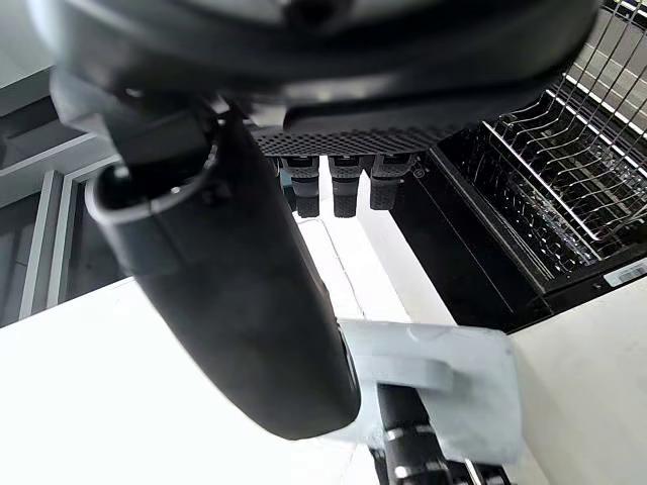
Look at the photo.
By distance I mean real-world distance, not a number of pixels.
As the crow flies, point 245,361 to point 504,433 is 6.5 in.
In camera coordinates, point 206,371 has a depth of 2.6 in.
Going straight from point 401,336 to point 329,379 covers 4.2 in.
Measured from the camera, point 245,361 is 2.5 in away.
